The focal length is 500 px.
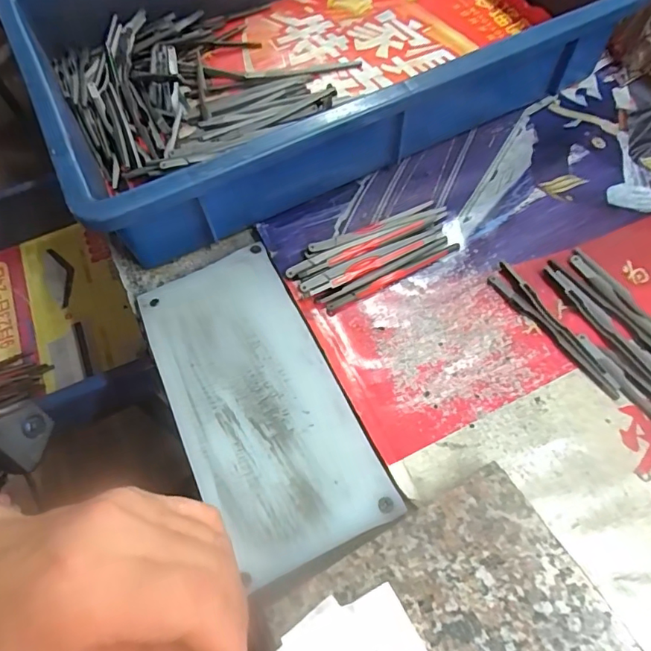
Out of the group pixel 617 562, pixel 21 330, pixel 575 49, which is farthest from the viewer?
pixel 21 330

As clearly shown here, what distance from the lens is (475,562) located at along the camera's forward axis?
9.13 inches

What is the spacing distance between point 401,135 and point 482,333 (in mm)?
150

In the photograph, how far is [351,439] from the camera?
11.08 inches

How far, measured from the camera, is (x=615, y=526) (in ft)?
0.85

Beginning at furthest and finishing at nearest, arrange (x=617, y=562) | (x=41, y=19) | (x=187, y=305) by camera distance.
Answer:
(x=41, y=19) → (x=187, y=305) → (x=617, y=562)

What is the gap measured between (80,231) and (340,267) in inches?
16.77

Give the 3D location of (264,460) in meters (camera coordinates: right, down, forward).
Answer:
(-0.034, 0.075, 0.278)

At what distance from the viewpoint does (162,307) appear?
0.33m

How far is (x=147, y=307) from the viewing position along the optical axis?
0.33 m

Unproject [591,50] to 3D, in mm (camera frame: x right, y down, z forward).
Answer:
(206, -212, 389)

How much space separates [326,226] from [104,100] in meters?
0.23

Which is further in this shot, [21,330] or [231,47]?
[21,330]

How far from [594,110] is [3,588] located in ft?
1.57

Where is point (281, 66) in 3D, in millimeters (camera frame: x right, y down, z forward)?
(-39, -231, 451)

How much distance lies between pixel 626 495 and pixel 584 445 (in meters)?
0.03

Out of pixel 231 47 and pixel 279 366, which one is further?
pixel 231 47

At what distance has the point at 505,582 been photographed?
227 millimetres

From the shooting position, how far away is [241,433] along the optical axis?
0.940ft

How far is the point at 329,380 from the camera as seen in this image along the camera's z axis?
0.980 feet

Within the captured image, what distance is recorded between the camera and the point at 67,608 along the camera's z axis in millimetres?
154

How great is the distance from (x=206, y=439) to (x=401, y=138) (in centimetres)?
24.3

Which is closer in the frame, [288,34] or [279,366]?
[279,366]
